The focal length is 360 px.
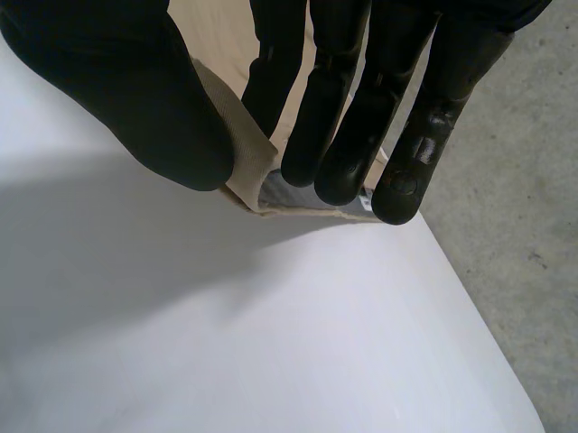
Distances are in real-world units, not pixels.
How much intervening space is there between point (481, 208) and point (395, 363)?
0.34 m

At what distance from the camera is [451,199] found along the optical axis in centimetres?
53.8

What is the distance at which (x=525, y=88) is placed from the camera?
467mm

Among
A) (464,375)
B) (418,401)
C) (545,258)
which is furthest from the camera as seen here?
(545,258)

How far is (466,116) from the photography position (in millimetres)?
507

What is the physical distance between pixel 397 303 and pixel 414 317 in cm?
3.2

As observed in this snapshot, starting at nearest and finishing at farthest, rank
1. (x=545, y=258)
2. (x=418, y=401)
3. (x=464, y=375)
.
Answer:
(x=418, y=401) < (x=464, y=375) < (x=545, y=258)

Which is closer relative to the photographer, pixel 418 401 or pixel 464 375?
pixel 418 401

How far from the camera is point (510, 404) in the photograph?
45.2 cm

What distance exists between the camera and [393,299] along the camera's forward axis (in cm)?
33.6

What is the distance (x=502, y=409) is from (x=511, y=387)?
8.7 centimetres

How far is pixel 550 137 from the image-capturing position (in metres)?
0.46

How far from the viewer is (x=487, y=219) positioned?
1.701 ft

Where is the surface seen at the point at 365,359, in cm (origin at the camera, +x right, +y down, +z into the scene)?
(5.7, 10.4, 25.3)

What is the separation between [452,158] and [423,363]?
0.33 metres

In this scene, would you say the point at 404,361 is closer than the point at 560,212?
Yes

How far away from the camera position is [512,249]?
0.51 m

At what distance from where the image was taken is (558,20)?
438mm

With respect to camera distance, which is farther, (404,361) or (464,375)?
(464,375)

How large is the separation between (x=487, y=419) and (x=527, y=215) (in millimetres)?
276

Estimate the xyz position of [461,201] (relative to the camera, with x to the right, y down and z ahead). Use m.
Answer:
(0.263, -0.018, 0.532)

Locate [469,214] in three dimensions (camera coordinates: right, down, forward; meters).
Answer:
(0.274, 0.001, 0.529)

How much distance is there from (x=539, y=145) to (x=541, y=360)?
1.022 ft
